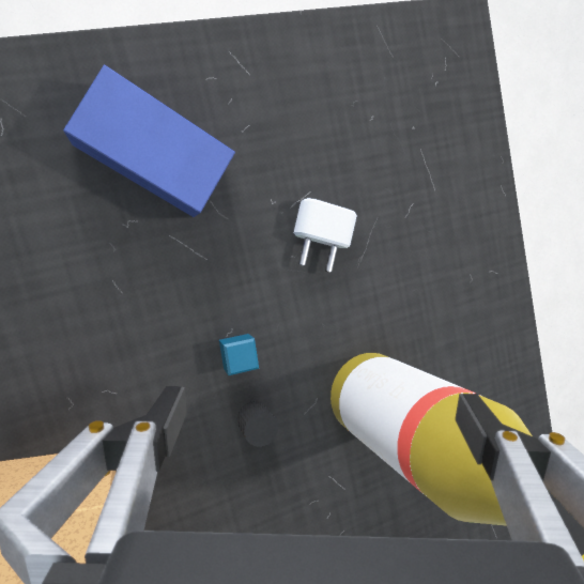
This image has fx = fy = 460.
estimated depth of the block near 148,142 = 24 cm.
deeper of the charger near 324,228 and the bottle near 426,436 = The charger.
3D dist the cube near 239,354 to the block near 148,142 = 13 cm.
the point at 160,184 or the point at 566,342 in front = The point at 160,184.
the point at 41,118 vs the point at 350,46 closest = The point at 41,118.
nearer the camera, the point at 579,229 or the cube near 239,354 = The cube near 239,354.
